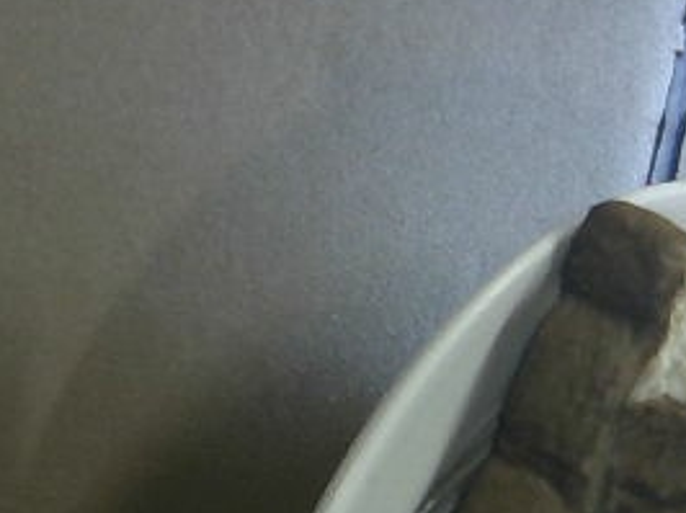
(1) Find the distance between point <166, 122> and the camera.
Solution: 16.4 centimetres
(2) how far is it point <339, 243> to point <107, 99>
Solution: 4.9 centimetres
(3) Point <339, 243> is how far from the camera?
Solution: 19.0 centimetres
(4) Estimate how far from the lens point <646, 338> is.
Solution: 16.7 centimetres
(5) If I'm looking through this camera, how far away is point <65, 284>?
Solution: 15.5 centimetres
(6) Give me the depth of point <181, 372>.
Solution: 17.0 centimetres
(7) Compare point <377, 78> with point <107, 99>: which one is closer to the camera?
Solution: point <107, 99>
